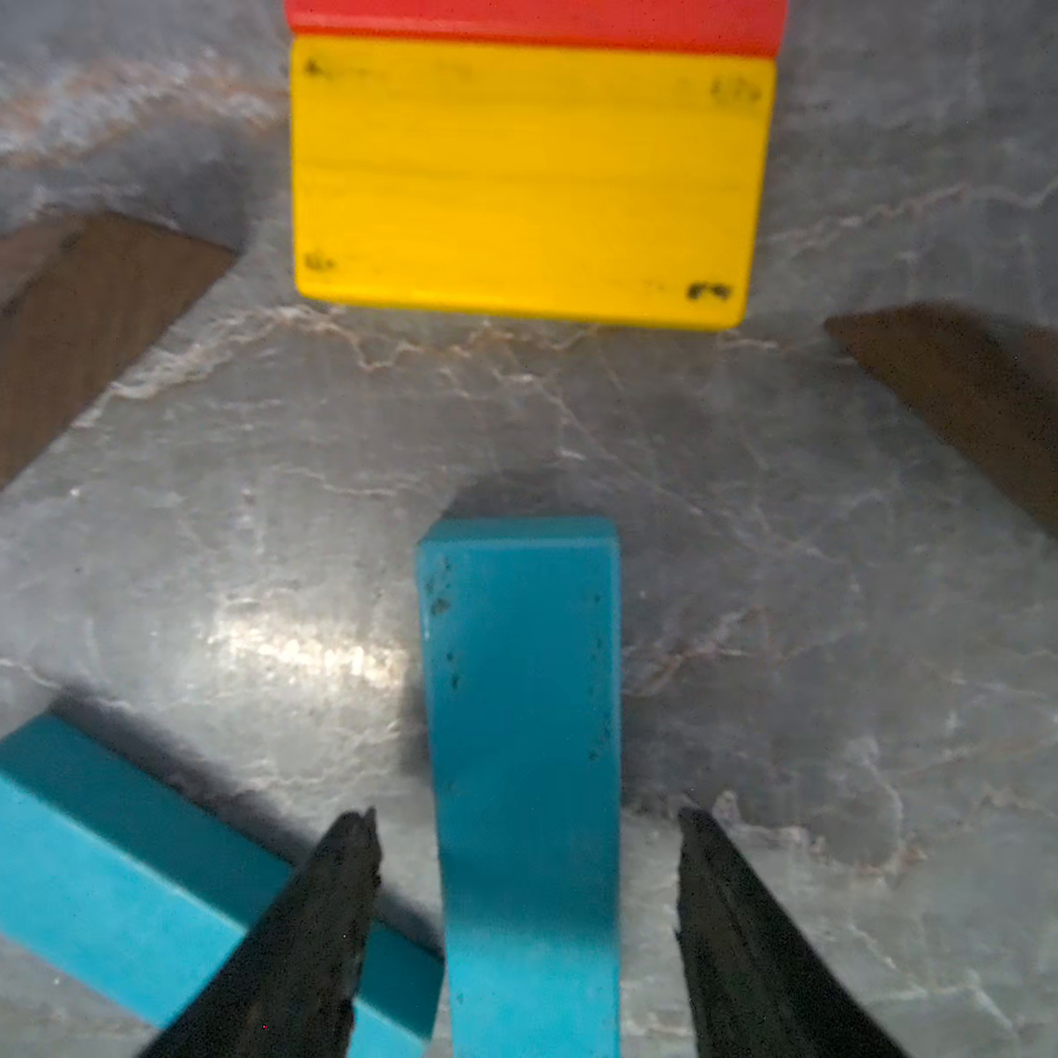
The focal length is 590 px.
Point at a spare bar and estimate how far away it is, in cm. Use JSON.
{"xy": [107, 843], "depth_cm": 9.9}
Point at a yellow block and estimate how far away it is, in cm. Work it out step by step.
Location: (528, 183)
Edges: (294, 169), (758, 194)
Size in the image = sqrt((758 - 294)^2 + (194 - 169)^2) = 465 px
Physical size: about 5.8 cm
Depth = focal length * physical size / size in the image = 590 * 5.8 / 465 = 7.4 cm
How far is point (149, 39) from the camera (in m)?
0.086
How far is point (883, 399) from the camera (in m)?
0.091
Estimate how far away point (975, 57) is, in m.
0.081
